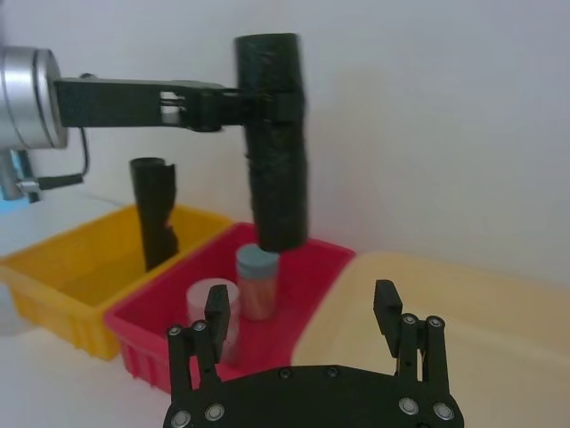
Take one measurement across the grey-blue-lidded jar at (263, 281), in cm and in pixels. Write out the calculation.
Actual size ≈ 4.7 cm
Endpoints: (238, 281), (277, 281)
Size in pixels = 277 - 238 = 39 px
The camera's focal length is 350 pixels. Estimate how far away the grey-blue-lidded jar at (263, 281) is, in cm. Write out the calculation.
Depth = focal length * actual size / size in pixels = 350 * 4.7 / 39 = 42.2 cm
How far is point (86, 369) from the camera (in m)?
0.352
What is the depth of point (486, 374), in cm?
34.5
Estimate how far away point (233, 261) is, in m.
0.499
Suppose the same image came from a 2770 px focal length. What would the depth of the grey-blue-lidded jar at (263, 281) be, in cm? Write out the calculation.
Depth = focal length * actual size / size in pixels = 2770 * 4.7 / 39 = 333.8 cm
